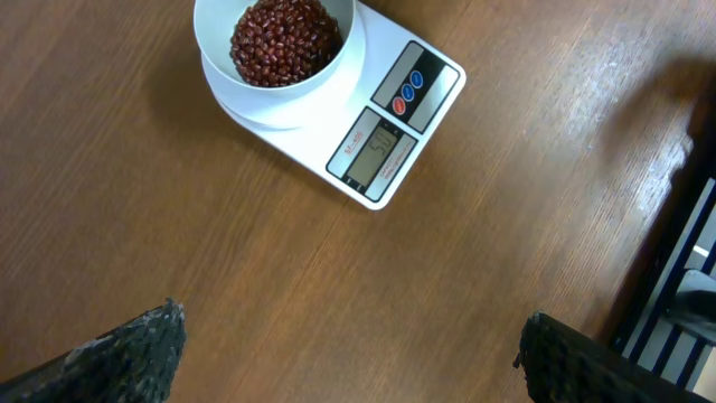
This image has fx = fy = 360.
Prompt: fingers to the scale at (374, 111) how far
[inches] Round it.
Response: 10 in

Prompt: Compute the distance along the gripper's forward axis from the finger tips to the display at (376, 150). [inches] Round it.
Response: 9 in

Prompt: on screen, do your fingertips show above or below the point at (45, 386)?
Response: Above

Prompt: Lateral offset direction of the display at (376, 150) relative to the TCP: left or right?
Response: Right

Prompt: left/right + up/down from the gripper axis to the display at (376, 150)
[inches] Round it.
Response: Right 1 in / down 1 in

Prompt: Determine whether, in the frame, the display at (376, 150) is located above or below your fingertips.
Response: Above

